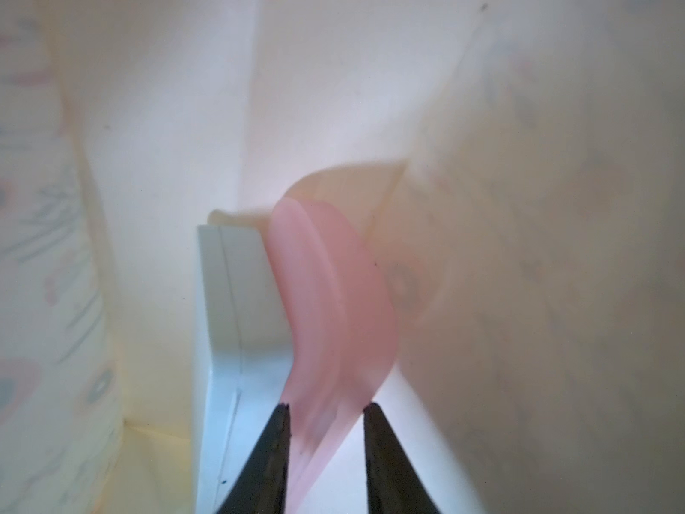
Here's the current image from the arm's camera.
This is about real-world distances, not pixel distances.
The distance of point [335, 146] from point [269, 469] is about 0.08 m.
The distance of point [275, 119] from point [408, 463] is about 0.09 m.
The distance of point [320, 97] from point [210, 258] is about 0.07 m.
Point [408, 463] and point [210, 258] differ in depth, and the closer of them is point [408, 463].
In camera coordinates, point [269, 469] has a depth of 0.07 m.
The camera sees point [275, 119] at a depth of 0.09 m.
